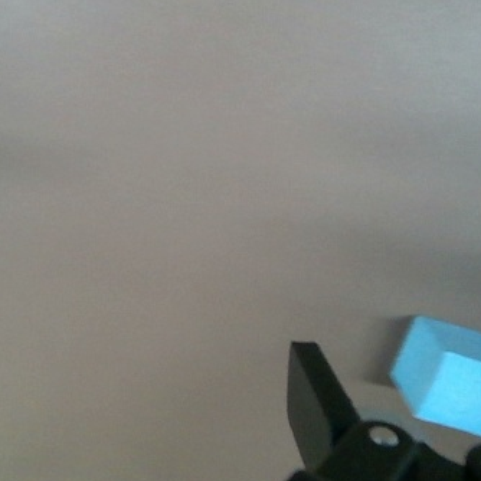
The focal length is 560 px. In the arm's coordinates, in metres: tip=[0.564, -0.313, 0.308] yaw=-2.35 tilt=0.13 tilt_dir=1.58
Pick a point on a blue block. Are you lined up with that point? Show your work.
Blue block: at (454, 378)
Where the gripper would land: (180, 171)
Error right in the image ≈ 0.211 m
Error up in the image ≈ -0.154 m
Image right, in the arm's axes = (cos(yaw), sin(yaw)) = (cos(-2.35), sin(-2.35)) = (-0.703, -0.711)
Image up, in the arm's axes = (-sin(yaw), cos(yaw)) = (0.711, -0.703)
Move = error right * image right + error up * image up = 0.211 * (-0.703, -0.711) + (-0.154) * (0.711, -0.703) = (-0.258, -0.042) m
New position = tip + move = (0.564, -0.313) + (-0.258, -0.042) = (0.306, -0.355) m
Distance to move = sqrt((-0.258)^2 + (-0.042)^2) = 0.261 m
Lined up (within 0.02 m)? 0.261 >= 0.02, so no
